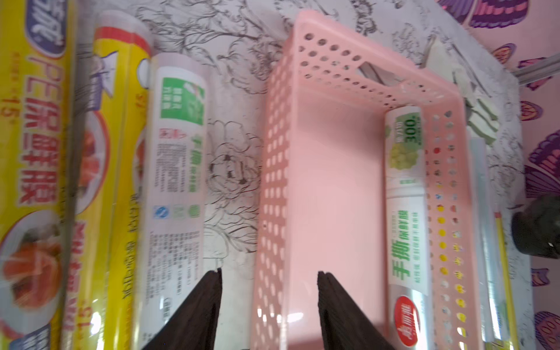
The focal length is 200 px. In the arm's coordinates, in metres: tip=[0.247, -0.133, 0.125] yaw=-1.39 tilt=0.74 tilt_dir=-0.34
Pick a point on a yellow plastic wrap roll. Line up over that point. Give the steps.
Yellow plastic wrap roll: at (98, 308)
Going straight down, the gripper lands at: (224, 241)
Gap right in the image ≈ -0.087 m
Gap up in the image ≈ -0.028 m
Image right, in the arm's axes = (cos(yaw), sin(yaw)) = (cos(-1.39), sin(-1.39)) = (0.180, -0.984)
Image up, in the arm's axes = (-sin(yaw), cos(yaw)) = (0.984, 0.180)
Move = gap right · image right + gap up · image up = -0.087 · (0.180, -0.984) + (-0.028) · (0.984, 0.180) = (-0.043, 0.081) m
Target = tip + move = (0.247, -0.133) + (-0.043, 0.081) = (0.204, -0.052) m
Length of the move = √((-0.043)² + 0.081²) = 0.092 m
Already lined up (within 0.02 m)? 0.092 ≥ 0.02, so no
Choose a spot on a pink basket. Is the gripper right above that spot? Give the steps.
Pink basket: at (321, 225)
Going straight down, the gripper lands at: (224, 241)
Gap right in the image ≈ 0.119 m
Gap up in the image ≈ 0.010 m
Image right, in the arm's axes = (cos(yaw), sin(yaw)) = (cos(-1.39), sin(-1.39)) = (0.180, -0.984)
Image up, in the arm's axes = (-sin(yaw), cos(yaw)) = (0.984, 0.180)
Move = gap right · image right + gap up · image up = 0.119 · (0.180, -0.984) + 0.010 · (0.984, 0.180) = (0.031, -0.115) m
Target = tip + move = (0.247, -0.133) + (0.031, -0.115) = (0.278, -0.248) m
Length of the move = √(0.031² + (-0.115)²) = 0.119 m
Lined up (within 0.02 m)? 0.119 ≥ 0.02, so no
